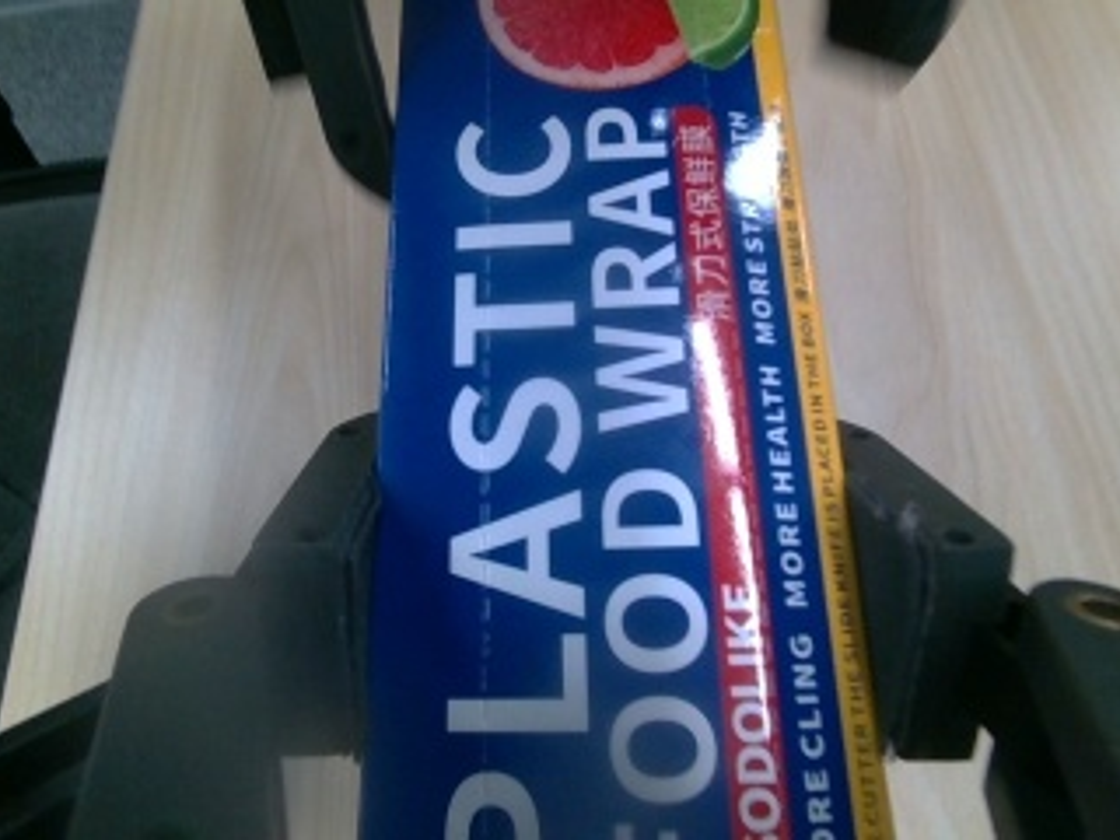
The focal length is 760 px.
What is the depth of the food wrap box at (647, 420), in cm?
7.2
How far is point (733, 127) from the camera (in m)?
0.080
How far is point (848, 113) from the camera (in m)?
0.250
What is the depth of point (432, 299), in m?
0.077
